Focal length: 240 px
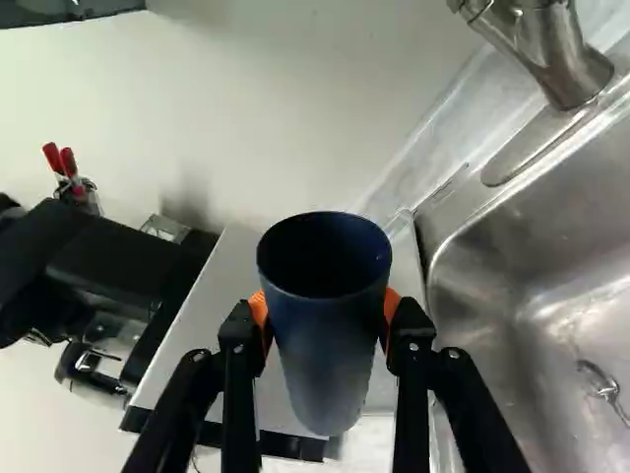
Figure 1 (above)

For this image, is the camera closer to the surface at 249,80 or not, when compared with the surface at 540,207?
No.

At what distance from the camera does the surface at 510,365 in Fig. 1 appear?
322 mm.

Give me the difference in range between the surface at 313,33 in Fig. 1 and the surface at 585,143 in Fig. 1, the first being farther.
84 mm.

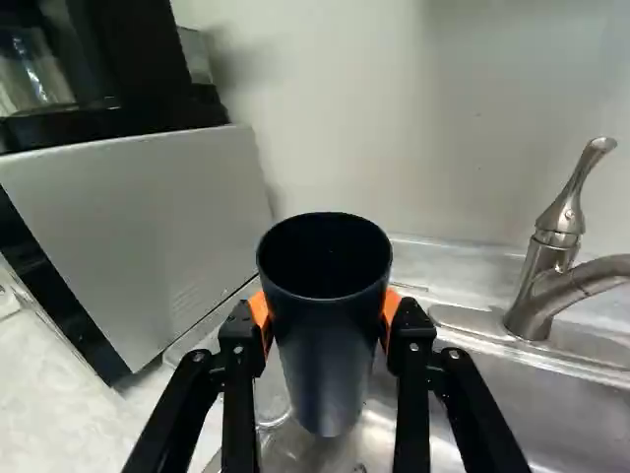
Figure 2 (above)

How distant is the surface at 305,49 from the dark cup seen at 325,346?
493 mm.

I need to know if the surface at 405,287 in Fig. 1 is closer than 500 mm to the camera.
Yes.

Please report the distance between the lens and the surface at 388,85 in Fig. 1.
352 mm.

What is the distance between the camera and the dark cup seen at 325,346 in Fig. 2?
115 mm.

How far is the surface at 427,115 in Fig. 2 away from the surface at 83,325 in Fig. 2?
547 mm.

